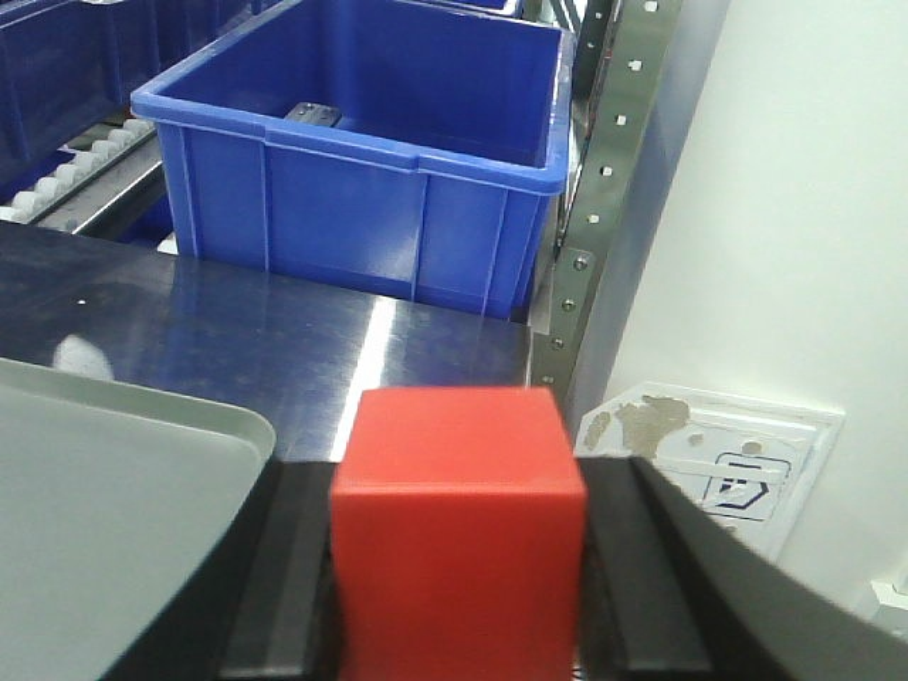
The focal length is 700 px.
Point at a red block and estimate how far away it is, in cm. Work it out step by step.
Location: (458, 493)
Opposite edges: (332, 534), (582, 534)
Apparent size = 582 − 332 = 250 px
Actual size ≈ 3.1 cm
Distance = focal length × actual size / apparent size = 700 × 3.1 / 250 = 8.7 cm
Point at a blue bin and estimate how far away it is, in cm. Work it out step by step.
Location: (417, 199)
Opposite edges: (133, 96), (565, 180)
Apparent size = √((565 − 133)² + (180 − 96)²) = 440 px
Actual size ≈ 34.4 cm
Distance = focal length × actual size / apparent size = 700 × 34.4 / 440 = 54.7 cm
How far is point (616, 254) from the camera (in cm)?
87.9
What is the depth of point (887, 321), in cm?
79.0
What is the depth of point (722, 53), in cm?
69.1
